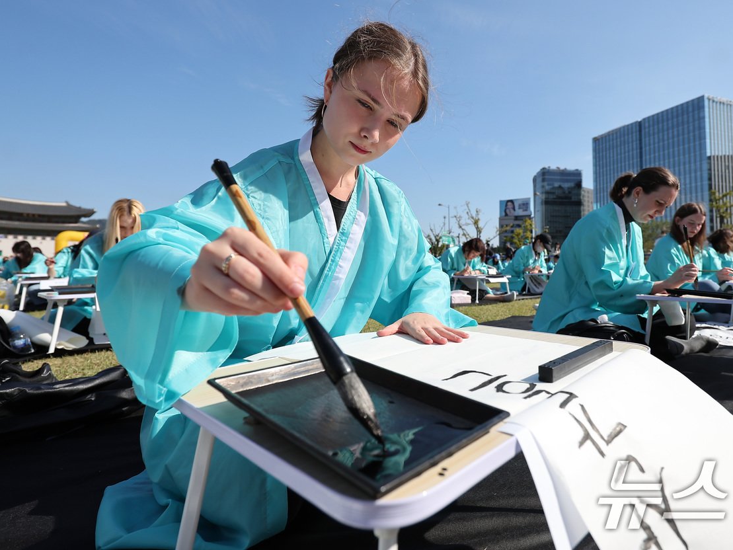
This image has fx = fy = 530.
Is the calligraphy brush at (312, 325) nearer the camera than the white collar of hanbok at (332, 233) is?
yes

Please report the distance between the lens and the spot at (346, 220).
1.089 meters

Camera distance of the spot at (156, 377)?
0.709 meters

From this vantage point, how far off is the spot at (354, 215)?
1.103 meters

Find the distance between the spot at (258, 279) and the camera.
0.576 meters

Distance of the white collar of hanbok at (332, 233) relative to the calligraphy brush at (312, 325)?
0.548 meters

